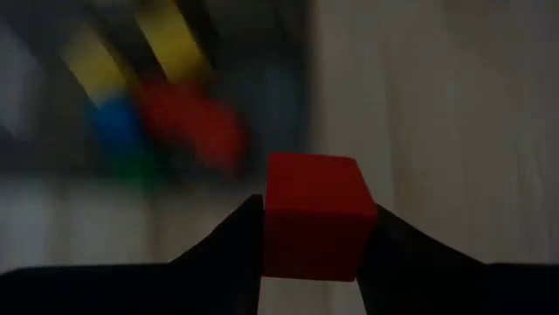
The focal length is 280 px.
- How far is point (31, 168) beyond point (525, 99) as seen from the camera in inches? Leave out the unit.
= 1.7
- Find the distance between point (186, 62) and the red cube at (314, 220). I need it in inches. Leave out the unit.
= 6.7
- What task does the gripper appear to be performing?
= The gripper appears to be picking up or moving an object that it is grasping.
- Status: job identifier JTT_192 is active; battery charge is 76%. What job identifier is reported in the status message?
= The reported job identifier is JTT_192.
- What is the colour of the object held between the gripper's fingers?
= Red.
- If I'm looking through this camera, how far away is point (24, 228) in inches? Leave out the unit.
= 9.1
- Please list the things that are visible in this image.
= A block held between dark gripper fingers, a pale surface, and a dark area containing blurred colourful objects are visible.
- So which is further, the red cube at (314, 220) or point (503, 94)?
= point (503, 94)
